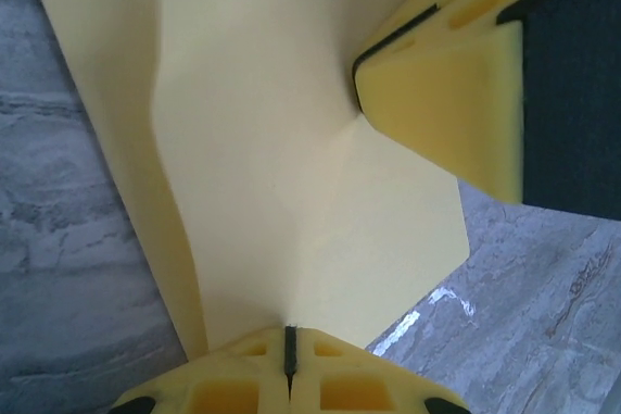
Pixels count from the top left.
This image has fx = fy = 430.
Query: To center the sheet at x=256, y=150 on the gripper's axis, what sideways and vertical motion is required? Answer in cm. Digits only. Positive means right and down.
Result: [-0.7, -4.2]
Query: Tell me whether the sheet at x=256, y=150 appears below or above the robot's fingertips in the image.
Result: above
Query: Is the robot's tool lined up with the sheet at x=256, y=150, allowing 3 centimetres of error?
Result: no
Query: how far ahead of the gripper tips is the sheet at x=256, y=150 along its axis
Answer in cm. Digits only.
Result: 1.4
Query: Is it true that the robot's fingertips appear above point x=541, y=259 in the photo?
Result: no
